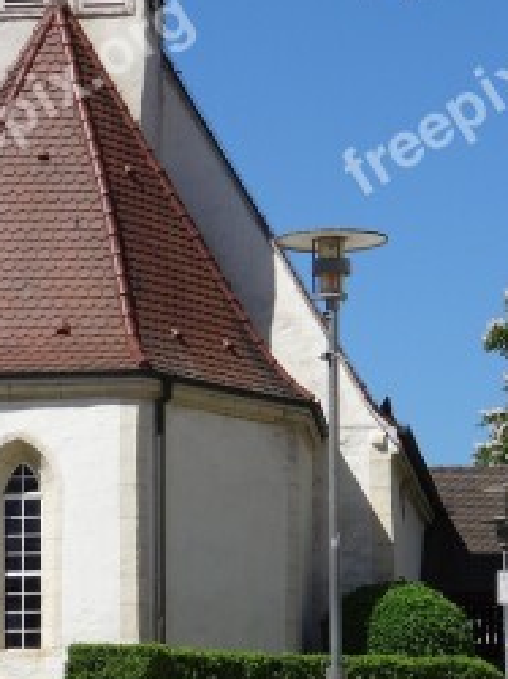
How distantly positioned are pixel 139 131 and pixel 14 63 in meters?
2.63

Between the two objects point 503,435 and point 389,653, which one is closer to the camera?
point 389,653

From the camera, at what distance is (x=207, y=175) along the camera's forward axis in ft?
126

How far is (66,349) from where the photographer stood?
32.0m

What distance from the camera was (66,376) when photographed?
31594 mm

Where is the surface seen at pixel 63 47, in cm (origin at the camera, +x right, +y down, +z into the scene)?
(-302, -465, 3739)

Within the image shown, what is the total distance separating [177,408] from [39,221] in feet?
11.9

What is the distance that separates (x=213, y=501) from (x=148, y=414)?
1903 mm

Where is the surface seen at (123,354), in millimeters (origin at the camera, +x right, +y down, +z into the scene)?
(-1750, 202, 31744)

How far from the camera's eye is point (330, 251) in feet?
72.1

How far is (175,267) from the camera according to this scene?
113ft

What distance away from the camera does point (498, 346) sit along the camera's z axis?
44.6 metres

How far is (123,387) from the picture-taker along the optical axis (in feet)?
103

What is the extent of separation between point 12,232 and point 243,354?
378 cm

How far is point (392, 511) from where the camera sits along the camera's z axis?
36.2 meters

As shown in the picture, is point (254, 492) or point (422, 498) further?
point (422, 498)

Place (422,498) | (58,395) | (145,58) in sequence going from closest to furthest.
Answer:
1. (58,395)
2. (145,58)
3. (422,498)

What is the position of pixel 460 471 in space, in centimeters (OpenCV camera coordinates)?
(552, 351, 6410)

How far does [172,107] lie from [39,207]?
18.2ft

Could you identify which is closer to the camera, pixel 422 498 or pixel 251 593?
pixel 251 593

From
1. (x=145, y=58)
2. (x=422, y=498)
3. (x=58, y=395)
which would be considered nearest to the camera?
(x=58, y=395)

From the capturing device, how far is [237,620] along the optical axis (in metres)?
33.1

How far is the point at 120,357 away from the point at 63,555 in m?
2.73
